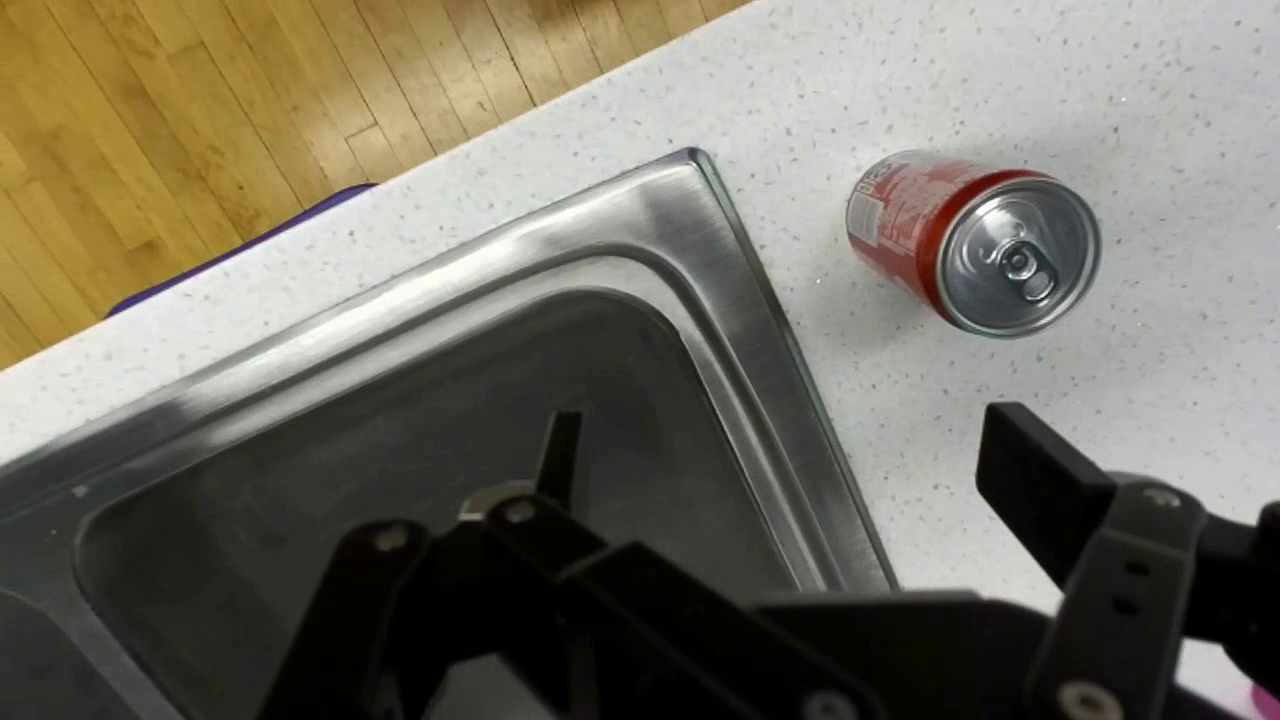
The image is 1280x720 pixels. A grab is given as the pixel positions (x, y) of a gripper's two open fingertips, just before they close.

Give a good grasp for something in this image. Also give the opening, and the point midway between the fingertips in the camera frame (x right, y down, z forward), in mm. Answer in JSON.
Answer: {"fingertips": [[924, 339], [1027, 139]], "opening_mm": 77, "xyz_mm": [120, -43, 267]}

